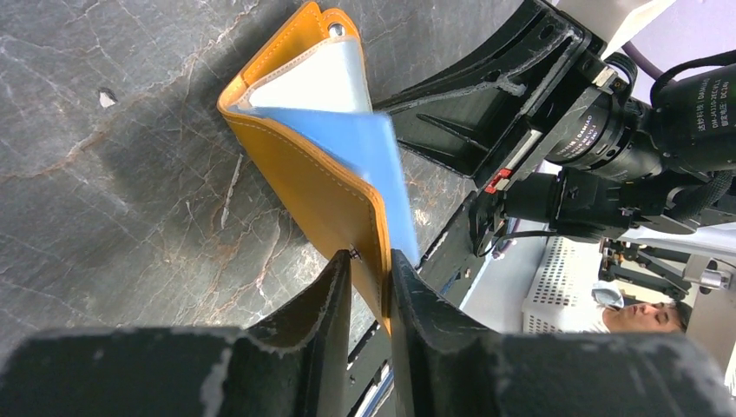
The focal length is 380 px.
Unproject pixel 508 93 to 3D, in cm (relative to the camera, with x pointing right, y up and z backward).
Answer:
(7.7, 6.7, -21.6)

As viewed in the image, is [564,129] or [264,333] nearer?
[264,333]

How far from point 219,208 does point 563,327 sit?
714 mm

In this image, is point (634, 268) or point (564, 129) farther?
point (634, 268)

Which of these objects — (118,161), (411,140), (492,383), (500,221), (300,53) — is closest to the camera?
(492,383)

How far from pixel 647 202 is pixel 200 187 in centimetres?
29.5

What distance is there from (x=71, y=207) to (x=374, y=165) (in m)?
0.10

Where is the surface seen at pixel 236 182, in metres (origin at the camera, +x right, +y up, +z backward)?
(-0.063, 0.012, -0.171)

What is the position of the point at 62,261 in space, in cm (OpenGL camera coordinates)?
(-10.3, -1.7, -12.3)

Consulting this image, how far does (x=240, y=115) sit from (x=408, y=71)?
16.8cm

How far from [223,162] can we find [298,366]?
138 millimetres

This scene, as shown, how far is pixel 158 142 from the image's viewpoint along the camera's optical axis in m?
0.14

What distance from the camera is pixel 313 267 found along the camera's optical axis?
22.5 centimetres

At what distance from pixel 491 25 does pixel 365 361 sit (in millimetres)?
347

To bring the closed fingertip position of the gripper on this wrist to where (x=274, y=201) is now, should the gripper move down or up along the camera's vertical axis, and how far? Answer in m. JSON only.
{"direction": "up", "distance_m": 0.023}

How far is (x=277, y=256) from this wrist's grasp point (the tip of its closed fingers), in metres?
0.07

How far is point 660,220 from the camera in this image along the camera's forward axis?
27.0cm

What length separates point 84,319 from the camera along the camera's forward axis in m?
0.13

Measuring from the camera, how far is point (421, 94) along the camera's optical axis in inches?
8.51

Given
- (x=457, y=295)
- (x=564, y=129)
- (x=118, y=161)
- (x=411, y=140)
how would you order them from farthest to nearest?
(x=457, y=295)
(x=411, y=140)
(x=564, y=129)
(x=118, y=161)

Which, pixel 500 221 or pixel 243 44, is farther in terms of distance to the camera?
pixel 500 221

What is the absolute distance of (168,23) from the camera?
0.446 feet

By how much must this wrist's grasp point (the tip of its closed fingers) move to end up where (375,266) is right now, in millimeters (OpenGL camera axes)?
(2, -1, 17)

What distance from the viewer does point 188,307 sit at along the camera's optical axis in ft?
0.53

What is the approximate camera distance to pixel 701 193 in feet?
0.82

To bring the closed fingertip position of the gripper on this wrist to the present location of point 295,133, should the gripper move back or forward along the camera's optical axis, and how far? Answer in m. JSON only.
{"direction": "back", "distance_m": 0.023}

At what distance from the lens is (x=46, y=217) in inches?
4.60
